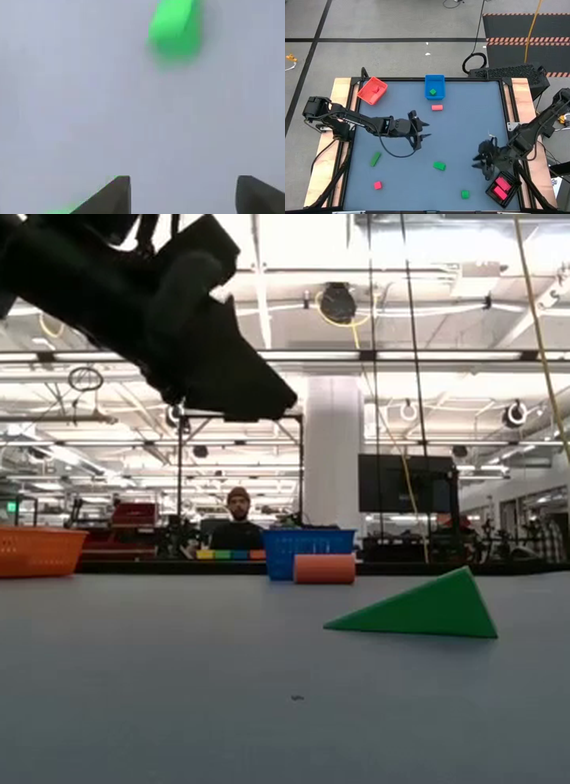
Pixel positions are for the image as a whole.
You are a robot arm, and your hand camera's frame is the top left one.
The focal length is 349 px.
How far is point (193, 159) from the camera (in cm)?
23.0
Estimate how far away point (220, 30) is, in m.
0.247
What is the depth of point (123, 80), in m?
0.277
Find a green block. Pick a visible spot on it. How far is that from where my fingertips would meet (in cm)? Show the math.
Where the fingertips would meet: at (183, 188), depth ≈ 10.9 cm
Green block: at (178, 18), depth ≈ 24.6 cm
Forward = object depth - fingertip depth = 24.6 - 10.9 = 13.7 cm
Right of the fingertips ≈ 0.9 cm
Down from the fingertips ≈ -9.7 cm
Distance = √(forward² + right² + down²) = √(13.7² + 0.9² + (-9.7)²) = 16.8 cm
